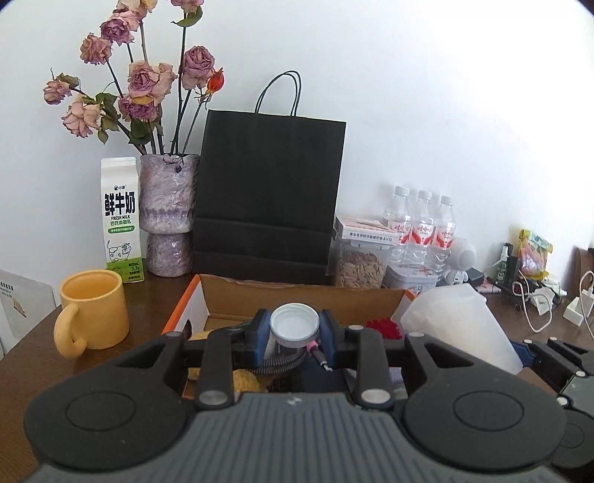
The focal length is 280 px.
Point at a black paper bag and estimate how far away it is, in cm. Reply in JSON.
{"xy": [269, 175], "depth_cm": 47.0}
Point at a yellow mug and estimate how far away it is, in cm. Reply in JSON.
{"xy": [91, 319], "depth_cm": 26.1}
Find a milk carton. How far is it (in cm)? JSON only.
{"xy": [118, 171], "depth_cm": 40.2}
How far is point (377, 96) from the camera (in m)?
0.53
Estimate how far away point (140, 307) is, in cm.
39.4
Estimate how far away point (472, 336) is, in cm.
13.7
